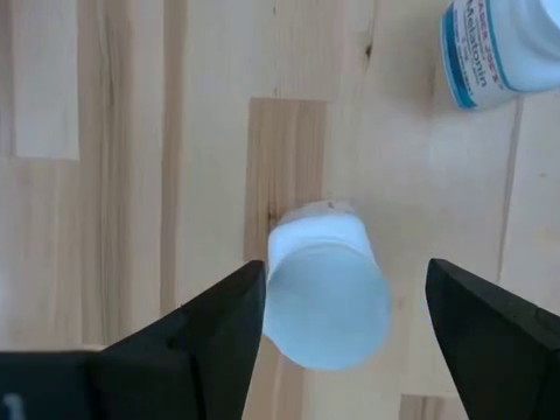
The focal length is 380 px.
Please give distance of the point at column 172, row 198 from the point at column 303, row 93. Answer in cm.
8.9
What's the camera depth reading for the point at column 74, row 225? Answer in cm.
22.0
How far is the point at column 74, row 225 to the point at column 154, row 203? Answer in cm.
4.9
